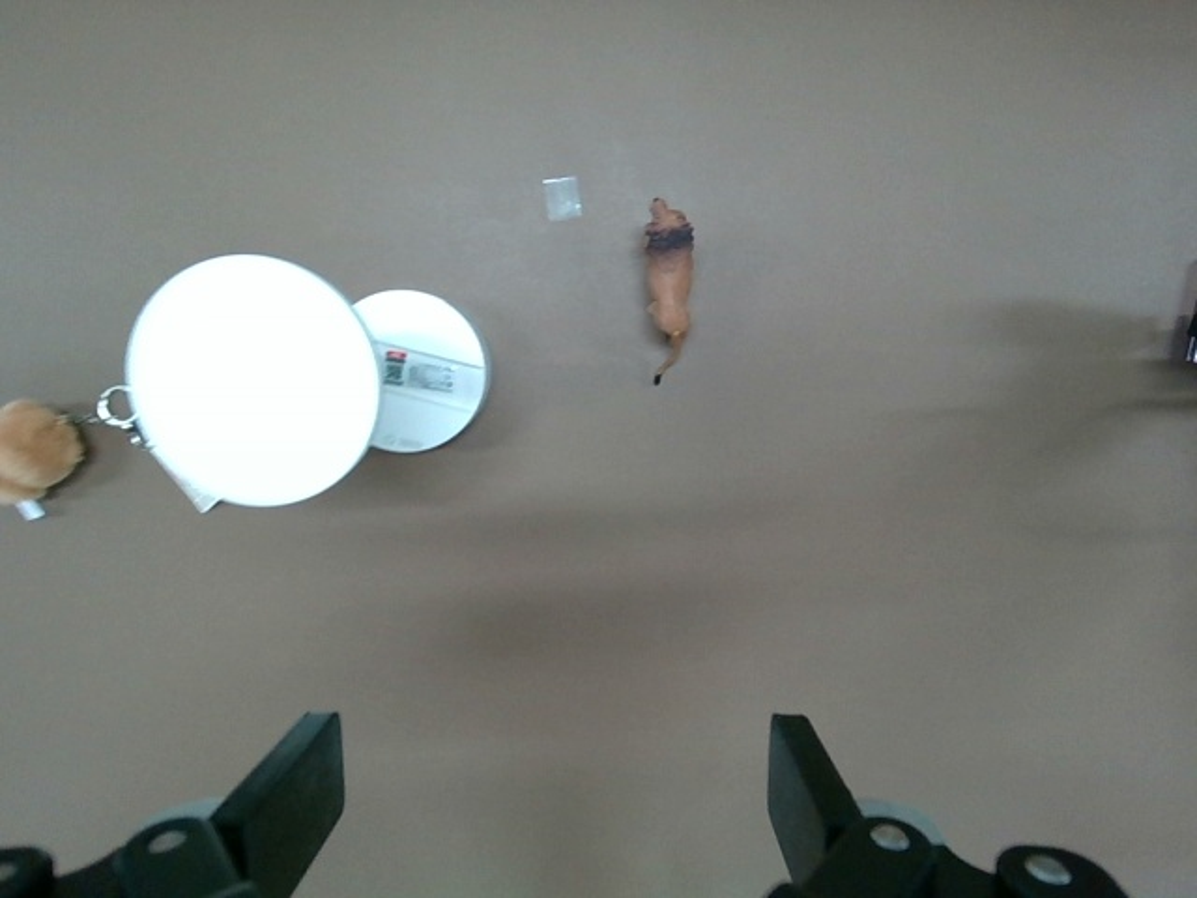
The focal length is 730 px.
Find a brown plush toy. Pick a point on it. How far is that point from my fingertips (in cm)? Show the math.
Where the fingertips would meet: pixel (558, 731), depth: about 16.4 cm
Brown plush toy: pixel (40, 438), depth: about 52.3 cm
Forward = object depth - fingertip depth = 52.3 - 16.4 = 35.9 cm
Right of the fingertips: about -40.1 cm
Down from the fingertips: about -7.6 cm
Straight-line distance = sqrt(forward^2 + right^2 + down^2) = sqrt(35.9^2 + (-40.1)^2 + (-7.6)^2) = 54.4 cm
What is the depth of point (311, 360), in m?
0.335
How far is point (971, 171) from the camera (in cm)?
55.2
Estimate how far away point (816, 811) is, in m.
0.115
